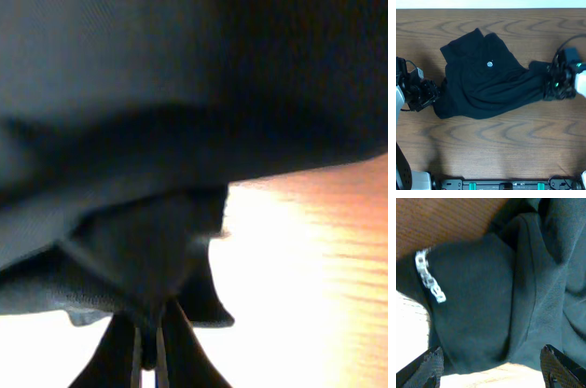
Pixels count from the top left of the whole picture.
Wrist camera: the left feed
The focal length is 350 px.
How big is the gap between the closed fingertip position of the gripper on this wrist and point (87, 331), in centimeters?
7.8

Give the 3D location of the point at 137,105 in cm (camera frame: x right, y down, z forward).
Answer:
(-1.9, -2.9, 11.3)

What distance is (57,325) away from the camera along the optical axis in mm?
158

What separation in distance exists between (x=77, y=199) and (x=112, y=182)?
0.016 metres

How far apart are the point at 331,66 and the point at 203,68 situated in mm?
36

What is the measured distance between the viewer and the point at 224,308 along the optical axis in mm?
141

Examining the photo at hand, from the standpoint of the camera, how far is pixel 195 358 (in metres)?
0.064

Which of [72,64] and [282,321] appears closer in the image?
[72,64]

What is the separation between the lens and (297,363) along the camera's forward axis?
0.147m

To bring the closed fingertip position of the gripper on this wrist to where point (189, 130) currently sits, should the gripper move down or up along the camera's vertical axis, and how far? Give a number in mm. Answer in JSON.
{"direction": "up", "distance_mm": 55}

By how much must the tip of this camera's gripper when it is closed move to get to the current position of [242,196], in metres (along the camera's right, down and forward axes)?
(0.030, -0.033, 0.030)

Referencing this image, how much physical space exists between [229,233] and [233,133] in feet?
0.120

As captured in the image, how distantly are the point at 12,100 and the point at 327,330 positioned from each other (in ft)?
0.469

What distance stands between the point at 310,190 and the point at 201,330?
72 millimetres

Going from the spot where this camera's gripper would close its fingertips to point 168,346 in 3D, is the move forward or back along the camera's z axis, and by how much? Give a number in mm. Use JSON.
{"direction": "back", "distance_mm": 28}

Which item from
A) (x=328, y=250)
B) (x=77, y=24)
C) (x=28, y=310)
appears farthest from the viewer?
(x=28, y=310)

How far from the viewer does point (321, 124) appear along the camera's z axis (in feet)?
0.369

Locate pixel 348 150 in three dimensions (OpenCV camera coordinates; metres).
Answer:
(0.047, -0.013, 0.114)

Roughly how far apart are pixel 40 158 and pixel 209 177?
0.062m

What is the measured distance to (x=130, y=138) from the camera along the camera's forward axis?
0.387 ft

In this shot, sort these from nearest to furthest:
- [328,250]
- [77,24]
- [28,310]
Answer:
[77,24] < [328,250] < [28,310]

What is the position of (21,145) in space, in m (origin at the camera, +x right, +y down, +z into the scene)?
(-0.063, -0.018, 0.122)

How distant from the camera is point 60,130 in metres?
0.118

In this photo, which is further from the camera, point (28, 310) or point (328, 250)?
point (28, 310)

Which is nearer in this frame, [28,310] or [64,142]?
[64,142]

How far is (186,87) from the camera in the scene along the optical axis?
11.0 cm

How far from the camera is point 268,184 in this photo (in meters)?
0.122
